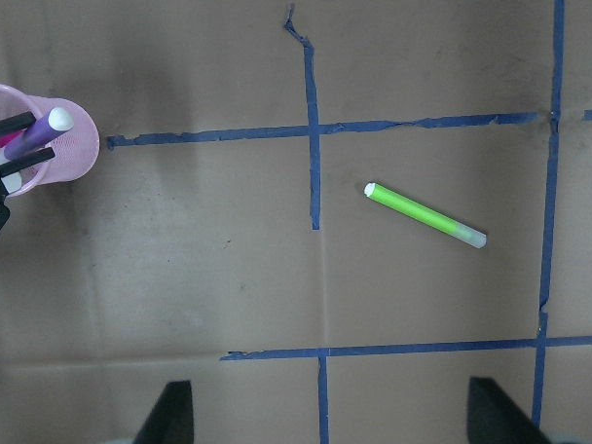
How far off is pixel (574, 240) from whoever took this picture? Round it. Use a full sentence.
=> The camera sees pixel (574, 240) at a depth of 46 centimeters.
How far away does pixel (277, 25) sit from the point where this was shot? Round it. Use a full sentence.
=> The range from the camera to pixel (277, 25) is 43 centimeters.
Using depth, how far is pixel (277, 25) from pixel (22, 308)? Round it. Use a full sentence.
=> The vector from pixel (277, 25) to pixel (22, 308) has a length of 40 centimeters.
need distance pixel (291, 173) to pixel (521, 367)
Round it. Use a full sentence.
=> Measured point to point, pixel (291, 173) and pixel (521, 367) are 33 centimeters apart.
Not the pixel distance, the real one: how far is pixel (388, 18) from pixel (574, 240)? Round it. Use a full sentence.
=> The actual distance between pixel (388, 18) and pixel (574, 240) is close to 30 centimeters.
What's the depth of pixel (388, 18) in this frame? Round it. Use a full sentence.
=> The camera sees pixel (388, 18) at a depth of 43 centimeters.
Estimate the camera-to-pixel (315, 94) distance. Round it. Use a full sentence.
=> Pixel (315, 94) is at a depth of 44 centimeters.
